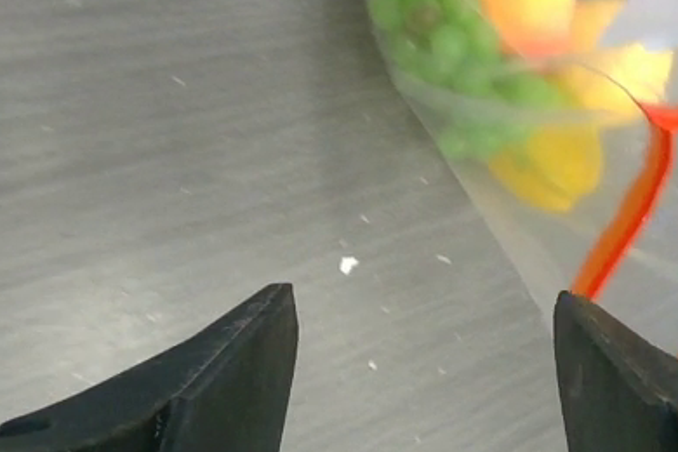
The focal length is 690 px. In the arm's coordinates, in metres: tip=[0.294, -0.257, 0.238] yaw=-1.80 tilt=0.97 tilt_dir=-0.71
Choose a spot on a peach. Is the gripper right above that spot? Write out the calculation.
Peach: pixel (531, 30)
Where the gripper would land: (175, 233)
Error right in the picture ~ 0.153 m
Error up in the picture ~ 0.104 m
Picture right, in the arm's axes = (cos(yaw), sin(yaw)) = (cos(-1.80), sin(-1.80)) = (-0.227, -0.974)
Picture up, in the arm's axes = (-sin(yaw), cos(yaw)) = (0.974, -0.227)
Move = error right * picture right + error up * picture up = 0.153 * (-0.227, -0.974) + 0.104 * (0.974, -0.227) = (0.067, -0.173) m
New position = tip + move = (0.294, -0.257) + (0.067, -0.173) = (0.361, -0.430) m
Length of the move = sqrt(0.067**2 + (-0.173)**2) = 0.186 m
Lined up (within 0.02 m)? 0.186 >= 0.02, so no
